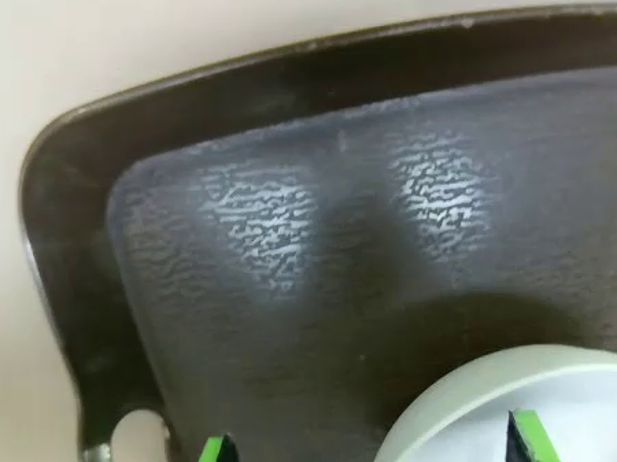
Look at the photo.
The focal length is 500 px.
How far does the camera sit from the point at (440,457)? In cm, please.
I'd estimate 15.5 cm.
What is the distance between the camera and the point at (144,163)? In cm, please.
Roughly 14.6 cm.
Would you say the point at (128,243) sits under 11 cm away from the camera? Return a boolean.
false
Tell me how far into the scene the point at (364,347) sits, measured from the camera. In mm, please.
Looks like 166 mm.
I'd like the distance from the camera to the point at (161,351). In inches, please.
Maybe 6.3 in.
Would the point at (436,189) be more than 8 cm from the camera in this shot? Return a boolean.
true
